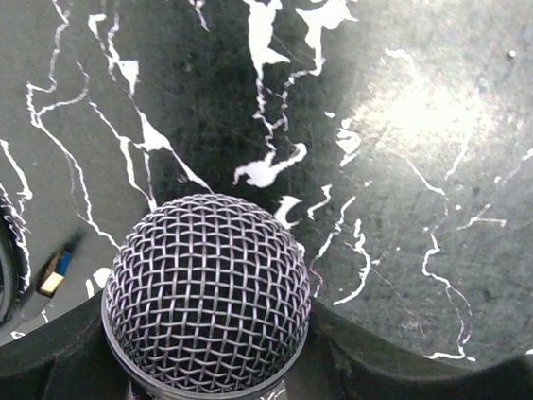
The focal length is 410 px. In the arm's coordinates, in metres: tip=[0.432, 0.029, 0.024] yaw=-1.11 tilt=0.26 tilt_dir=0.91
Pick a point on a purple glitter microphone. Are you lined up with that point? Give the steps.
Purple glitter microphone: pixel (205, 303)
Where the gripper would land: (207, 279)
Gap right in the picture ≈ 0.006 m
Gap up in the picture ≈ 0.038 m (measured parallel to the ground, though from here the point appears below the landing spot)
Picture right, in the arm's axes = (cos(yaw), sin(yaw)) = (cos(-1.11), sin(-1.11)) = (0.445, -0.896)
Picture up, in the arm's axes = (-sin(yaw), cos(yaw)) = (0.896, 0.445)
Move = gap right * picture right + gap up * picture up = 0.006 * (0.445, -0.896) + 0.038 * (0.896, 0.445) = (0.037, 0.012) m
New position = tip + move = (0.432, 0.029) + (0.037, 0.012) = (0.469, 0.041) m
Distance to move = sqrt(0.037^2 + 0.012^2) = 0.039 m
Lined up (within 0.02 m)? 0.039 >= 0.02, so no
